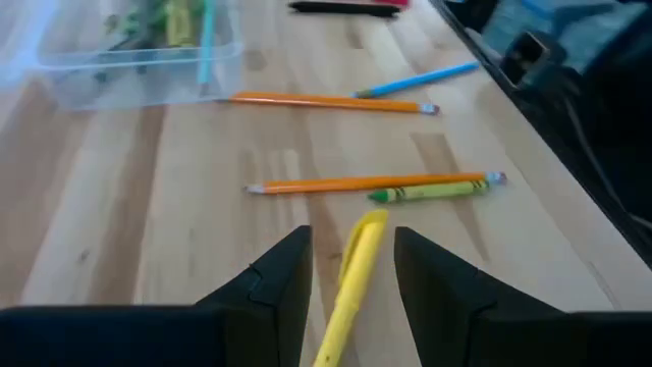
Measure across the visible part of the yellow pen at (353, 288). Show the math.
Physical span ≈ 1.4 cm
Edge pixels: (340, 285), (365, 292)
Apparent span = √((365 − 340)² + (292 − 285)²) = 26 px
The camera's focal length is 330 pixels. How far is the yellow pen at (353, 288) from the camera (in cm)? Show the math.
Depth = focal length × physical span ÷ apparent span = 330 × 1.4 ÷ 26 = 17.8 cm
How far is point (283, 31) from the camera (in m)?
0.331
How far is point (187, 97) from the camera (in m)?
0.236
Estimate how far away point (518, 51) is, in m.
0.320
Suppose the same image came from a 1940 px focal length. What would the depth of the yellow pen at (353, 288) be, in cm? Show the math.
Depth = focal length × physical span ÷ apparent span = 1940 × 1.4 ÷ 26 = 104.5 cm
